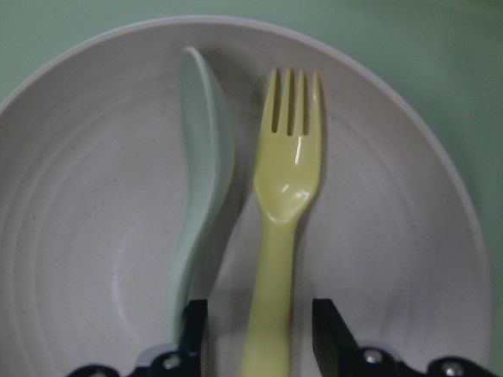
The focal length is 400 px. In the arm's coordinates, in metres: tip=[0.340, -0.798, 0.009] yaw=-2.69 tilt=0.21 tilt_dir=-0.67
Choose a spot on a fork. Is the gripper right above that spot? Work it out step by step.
Fork: pixel (286, 178)
Spot straight below the gripper: (259, 323)
Gap right in the image ≈ 0.011 m
Gap up in the image ≈ 0.058 m
Image right, in the arm's axes = (cos(yaw), sin(yaw)) = (cos(-2.69), sin(-2.69)) = (-0.900, -0.436)
Image up, in the arm's axes = (-sin(yaw), cos(yaw)) = (0.436, -0.900)
Move = gap right · image right + gap up · image up = 0.011 · (-0.900, -0.436) + 0.058 · (0.436, -0.900) = (0.015, -0.057) m
Goal = tip + move = (0.340, -0.798) + (0.015, -0.057) = (0.355, -0.855) m
Distance to move = √(0.015² + (-0.057)²) = 0.059 m
Lined up (within 0.02 m)? 0.059 ≥ 0.02, so no
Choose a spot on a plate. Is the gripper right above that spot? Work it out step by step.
Plate: pixel (70, 191)
Spot straight below the gripper: (259, 323)
Gap right in the image ≈ -0.078 m
Gap up in the image ≈ 0.055 m
Image right, in the arm's axes = (cos(yaw), sin(yaw)) = (cos(-2.69), sin(-2.69)) = (-0.900, -0.436)
Image up, in the arm's axes = (-sin(yaw), cos(yaw)) = (0.436, -0.900)
Move = gap right · image right + gap up · image up = -0.078 · (-0.900, -0.436) + 0.055 · (0.436, -0.900) = (0.094, -0.015) m
Goal = tip + move = (0.340, -0.798) + (0.094, -0.015) = (0.434, -0.813) m
Distance to move = √(0.094² + (-0.015)²) = 0.095 m
Lined up (within 0.02 m)? 0.095 ≥ 0.02, so no
